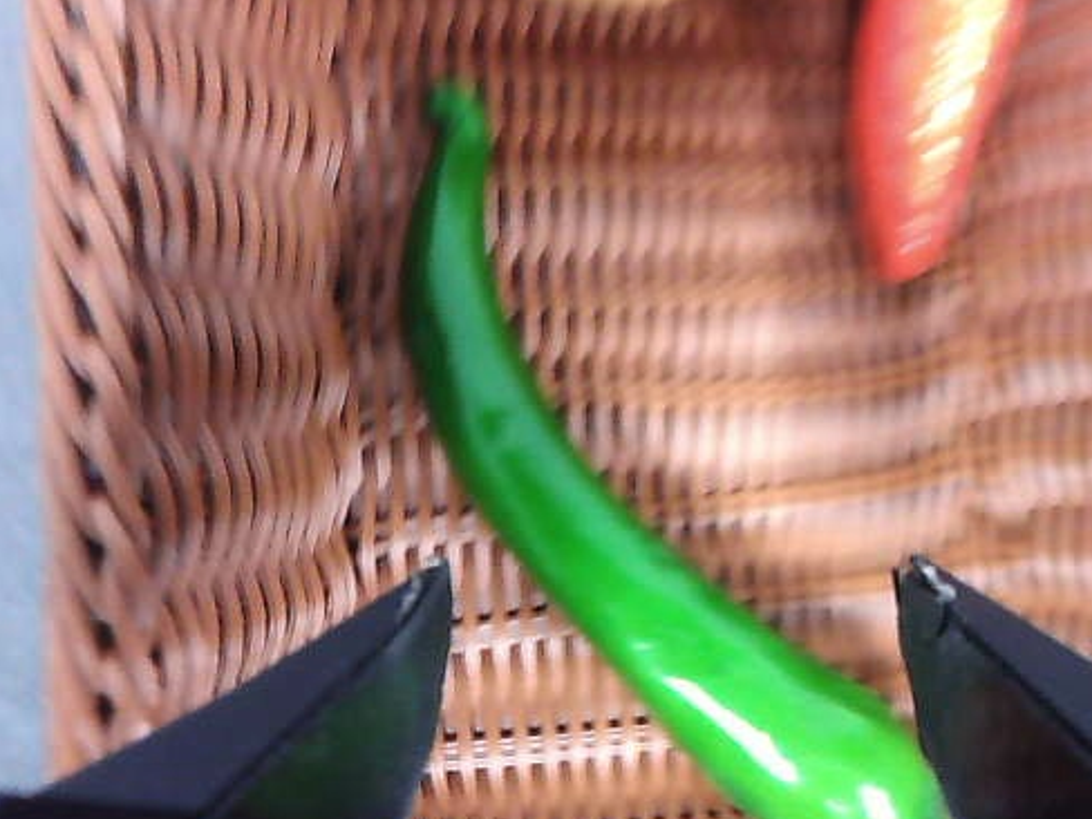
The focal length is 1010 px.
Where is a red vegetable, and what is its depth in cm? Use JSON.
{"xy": [949, 41], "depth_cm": 19.7}
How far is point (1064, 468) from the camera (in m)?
0.206
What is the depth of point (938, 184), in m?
0.206
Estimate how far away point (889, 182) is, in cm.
20.6
